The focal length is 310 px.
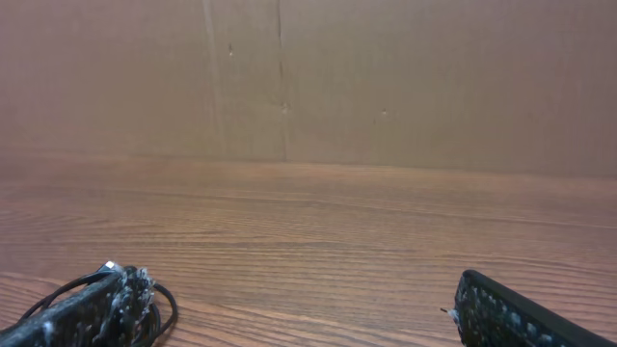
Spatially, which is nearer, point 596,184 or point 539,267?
point 539,267

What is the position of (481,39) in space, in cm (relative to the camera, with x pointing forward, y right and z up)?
(50.6, 28.7, 21.7)

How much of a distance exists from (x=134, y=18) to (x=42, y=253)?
450 millimetres

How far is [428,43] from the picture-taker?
52.3 cm

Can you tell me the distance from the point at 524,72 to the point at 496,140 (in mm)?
120

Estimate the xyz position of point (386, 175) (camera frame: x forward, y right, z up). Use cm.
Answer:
(58.4, 15.0, -0.8)

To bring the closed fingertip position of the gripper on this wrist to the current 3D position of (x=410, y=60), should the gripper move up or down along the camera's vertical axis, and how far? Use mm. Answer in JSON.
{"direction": "up", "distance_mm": 228}

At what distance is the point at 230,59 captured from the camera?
1.966 feet

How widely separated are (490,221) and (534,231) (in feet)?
0.172

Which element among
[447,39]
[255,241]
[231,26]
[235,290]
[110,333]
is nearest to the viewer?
[110,333]

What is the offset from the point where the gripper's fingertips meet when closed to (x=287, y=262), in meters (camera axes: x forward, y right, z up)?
(0.284, -0.021, -0.075)

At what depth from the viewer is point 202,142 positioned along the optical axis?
0.685 m

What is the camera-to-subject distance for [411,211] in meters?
0.471

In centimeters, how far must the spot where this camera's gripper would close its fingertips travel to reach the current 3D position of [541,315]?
5.8

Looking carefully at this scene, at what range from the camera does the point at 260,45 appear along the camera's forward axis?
22.79 inches

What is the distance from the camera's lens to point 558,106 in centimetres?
52.4

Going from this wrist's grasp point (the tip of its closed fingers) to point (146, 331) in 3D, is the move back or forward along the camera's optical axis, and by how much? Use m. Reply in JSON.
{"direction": "forward", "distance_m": 0.193}

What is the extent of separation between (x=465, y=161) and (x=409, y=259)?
0.306 meters

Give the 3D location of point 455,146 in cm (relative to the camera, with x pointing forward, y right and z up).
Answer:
(58.4, 28.1, 4.7)

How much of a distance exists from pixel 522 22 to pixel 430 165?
0.271m

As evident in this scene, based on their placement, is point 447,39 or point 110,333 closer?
point 110,333

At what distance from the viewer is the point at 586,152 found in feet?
1.786

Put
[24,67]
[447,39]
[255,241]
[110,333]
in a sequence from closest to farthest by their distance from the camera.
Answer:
[110,333] < [255,241] < [447,39] < [24,67]

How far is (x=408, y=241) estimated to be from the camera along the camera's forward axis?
40.7 cm

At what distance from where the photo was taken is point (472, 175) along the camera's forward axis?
0.570m

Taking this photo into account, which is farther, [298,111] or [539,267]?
[298,111]

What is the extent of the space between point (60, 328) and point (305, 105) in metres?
0.569
